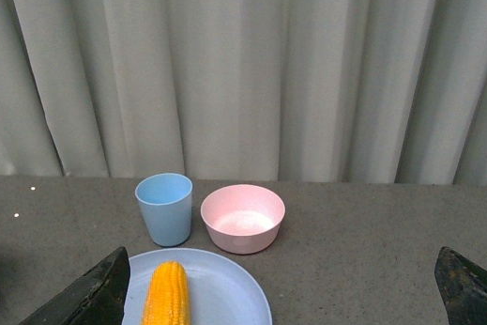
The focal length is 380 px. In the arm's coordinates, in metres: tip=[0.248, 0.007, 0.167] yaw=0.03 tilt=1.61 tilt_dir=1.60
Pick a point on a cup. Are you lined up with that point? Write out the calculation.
Cup: at (164, 208)
Where the gripper would land if lowered vertically: below the picture
Gap right in the picture ≈ -0.118 m
Gap up in the picture ≈ 0.327 m
Picture right, in the arm's axes = (cos(yaw), sin(yaw)) = (cos(0.03), sin(0.03)) = (1.000, 0.030)
Picture up, in the arm's axes = (-sin(yaw), cos(yaw)) = (-0.030, 1.000)
Move = gap right × picture right + gap up × picture up = -0.118 × (1.000, 0.030) + 0.327 × (-0.030, 1.000) = (-0.128, 0.323) m
Goal = tip + move = (0.248, 0.007) + (-0.128, 0.323) = (0.120, 0.330) m
Length of the move = √((-0.128)² + 0.323²) = 0.347 m
Lined up (within 0.02 m)? 0.347 ≥ 0.02, so no
